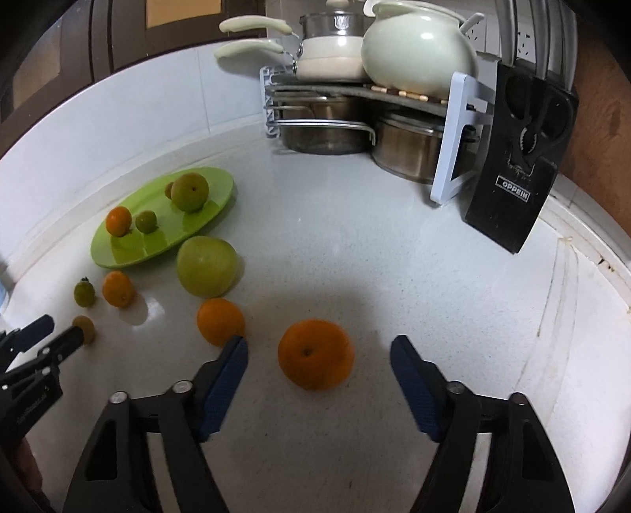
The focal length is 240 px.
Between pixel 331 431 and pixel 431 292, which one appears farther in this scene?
pixel 431 292

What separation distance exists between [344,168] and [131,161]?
0.398 metres

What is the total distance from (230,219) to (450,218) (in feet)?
0.841

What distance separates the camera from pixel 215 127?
0.399 m

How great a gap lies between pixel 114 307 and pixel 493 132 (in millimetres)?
421

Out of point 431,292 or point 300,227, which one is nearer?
point 431,292

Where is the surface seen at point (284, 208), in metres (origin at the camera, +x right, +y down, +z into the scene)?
(-0.039, -0.072, 0.268)

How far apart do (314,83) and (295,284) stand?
13.00 inches

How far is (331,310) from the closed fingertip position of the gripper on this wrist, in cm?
4.6

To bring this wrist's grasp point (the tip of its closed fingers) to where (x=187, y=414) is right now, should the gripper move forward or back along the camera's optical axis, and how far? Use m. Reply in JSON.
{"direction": "back", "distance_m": 0.071}

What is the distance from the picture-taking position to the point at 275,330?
163 millimetres

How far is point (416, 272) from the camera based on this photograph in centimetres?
19.7

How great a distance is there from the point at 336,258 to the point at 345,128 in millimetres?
258

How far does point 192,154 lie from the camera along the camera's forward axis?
392 millimetres

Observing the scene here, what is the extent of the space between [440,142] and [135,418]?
0.380 metres

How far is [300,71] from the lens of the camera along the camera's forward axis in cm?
30.4

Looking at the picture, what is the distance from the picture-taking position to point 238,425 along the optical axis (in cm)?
11.6

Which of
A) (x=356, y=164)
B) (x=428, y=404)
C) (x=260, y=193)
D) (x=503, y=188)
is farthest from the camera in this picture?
(x=356, y=164)

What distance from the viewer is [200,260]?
15.5cm

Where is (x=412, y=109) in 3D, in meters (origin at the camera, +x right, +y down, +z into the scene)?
(0.133, -0.231, 0.272)

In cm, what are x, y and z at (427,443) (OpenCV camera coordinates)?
(6.3, 10.0, 10.5)

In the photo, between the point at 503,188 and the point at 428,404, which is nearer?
the point at 428,404

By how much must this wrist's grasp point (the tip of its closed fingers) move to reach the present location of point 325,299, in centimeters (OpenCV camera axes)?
(0.3, -1.6, 5.1)

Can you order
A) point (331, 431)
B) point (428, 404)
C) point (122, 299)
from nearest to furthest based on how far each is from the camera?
point (428, 404) → point (331, 431) → point (122, 299)

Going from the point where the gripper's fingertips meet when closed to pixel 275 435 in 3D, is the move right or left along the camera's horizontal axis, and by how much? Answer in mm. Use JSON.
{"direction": "left", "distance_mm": 26}

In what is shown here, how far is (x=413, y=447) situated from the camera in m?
0.104

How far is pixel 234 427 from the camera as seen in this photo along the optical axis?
0.377 feet
